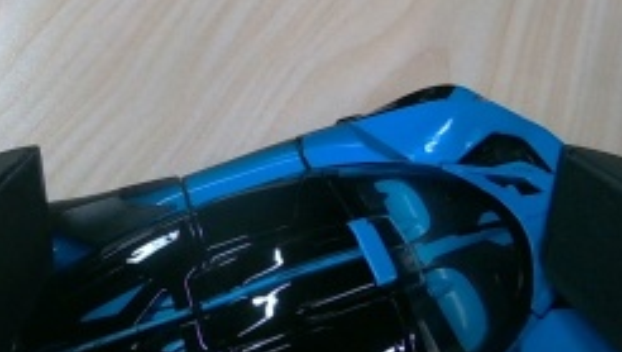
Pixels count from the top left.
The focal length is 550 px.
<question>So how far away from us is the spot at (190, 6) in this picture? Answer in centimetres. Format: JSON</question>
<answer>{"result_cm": 16}</answer>
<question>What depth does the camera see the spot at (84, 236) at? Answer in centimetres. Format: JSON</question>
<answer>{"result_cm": 9}</answer>
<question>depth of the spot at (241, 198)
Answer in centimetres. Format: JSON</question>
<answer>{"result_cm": 9}</answer>
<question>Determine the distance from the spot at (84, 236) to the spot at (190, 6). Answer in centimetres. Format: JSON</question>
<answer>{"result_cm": 10}</answer>
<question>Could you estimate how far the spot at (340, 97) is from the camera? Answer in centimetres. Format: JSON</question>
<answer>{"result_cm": 15}</answer>
